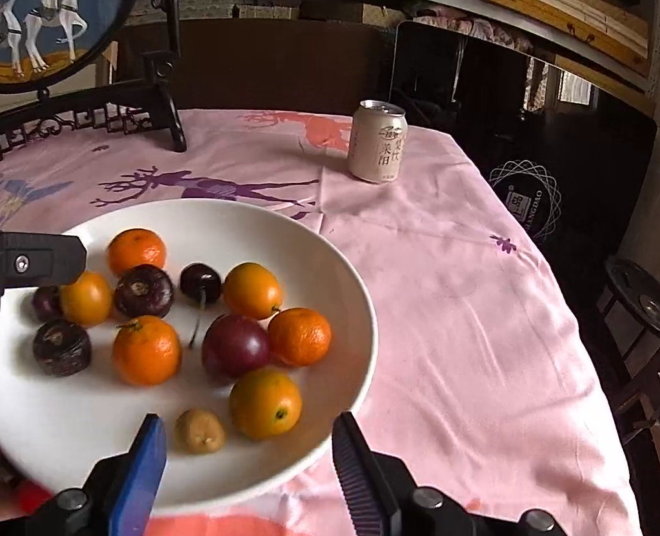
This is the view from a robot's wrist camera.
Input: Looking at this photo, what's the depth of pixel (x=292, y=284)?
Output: 11.3 in
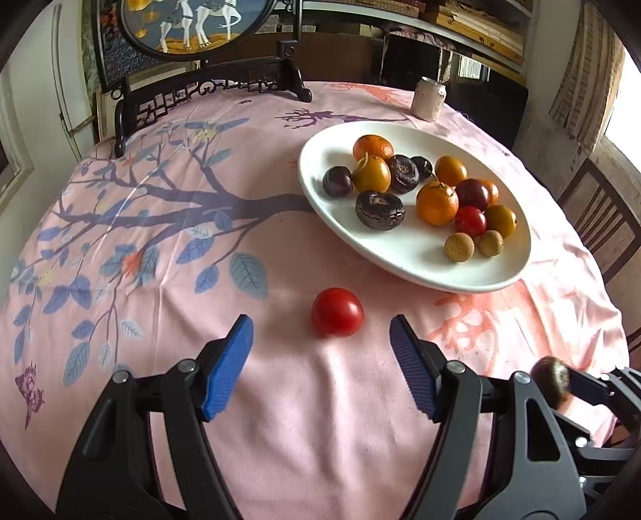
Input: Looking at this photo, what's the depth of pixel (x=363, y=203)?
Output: 7.6 in
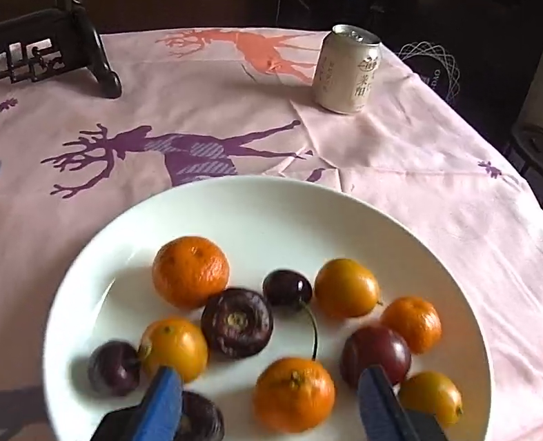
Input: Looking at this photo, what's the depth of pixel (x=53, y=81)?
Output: 17.1 in
